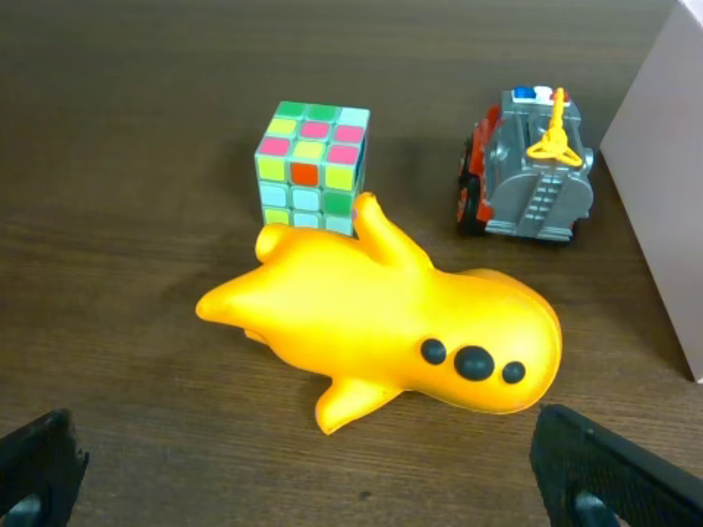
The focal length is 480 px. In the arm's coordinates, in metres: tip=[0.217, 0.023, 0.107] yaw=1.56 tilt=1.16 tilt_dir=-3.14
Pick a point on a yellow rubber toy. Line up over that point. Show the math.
Yellow rubber toy: at (391, 330)
Going straight down, the gripper lands: below the image
Gap right in the image ≈ 0.030 m
Gap up in the image ≈ 0.065 m
Image right, in the arm's axes = (cos(yaw), sin(yaw)) = (cos(1.56), sin(1.56)) = (0.011, 1.000)
Image up, in the arm's axes = (-sin(yaw), cos(yaw)) = (-1.000, 0.011)
Move = gap right × image right + gap up × image up = 0.030 × (0.011, 1.000) + 0.065 × (-1.000, 0.011) = (-0.065, 0.031) m
Target = tip + move = (0.217, 0.023) + (-0.065, 0.031) = (0.152, 0.054) m
Distance to move = √((-0.065)² + 0.031²) = 0.072 m
Already lined up (within 0.02 m)? 0.072 ≥ 0.02, so no
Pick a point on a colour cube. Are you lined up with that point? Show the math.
Colour cube: at (311, 166)
Going straight down, the gripper lands: below the image
Gap right in the image ≈ -0.002 m
Gap up in the image ≈ 0.167 m
Image right, in the arm's axes = (cos(yaw), sin(yaw)) = (cos(1.56), sin(1.56)) = (0.011, 1.000)
Image up, in the arm's axes = (-sin(yaw), cos(yaw)) = (-1.000, 0.011)
Move = gap right × image right + gap up × image up = -0.002 × (0.011, 1.000) + 0.167 × (-1.000, 0.011) = (-0.167, 0.000) m
Target = tip + move = (0.217, 0.023) + (-0.167, 0.000) = (0.050, 0.023) m
Distance to move = √((-0.167)² + 0.000²) = 0.167 m
Lined up (within 0.02 m)? 0.167 ≥ 0.02, so no
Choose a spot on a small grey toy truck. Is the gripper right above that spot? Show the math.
Small grey toy truck: at (530, 167)
Going straight down, the gripper lands: below the image
Gap right in the image ≈ 0.102 m
Gap up in the image ≈ 0.145 m
Image right, in the arm's axes = (cos(yaw), sin(yaw)) = (cos(1.56), sin(1.56)) = (0.011, 1.000)
Image up, in the arm's axes = (-sin(yaw), cos(yaw)) = (-1.000, 0.011)
Move = gap right × image right + gap up × image up = 0.102 × (0.011, 1.000) + 0.145 × (-1.000, 0.011) = (-0.144, 0.104) m
Target = tip + move = (0.217, 0.023) + (-0.144, 0.104) = (0.073, 0.127) m
Distance to move = √((-0.144)² + 0.104²) = 0.178 m
Lined up (within 0.02 m)? 0.178 ≥ 0.02, so no
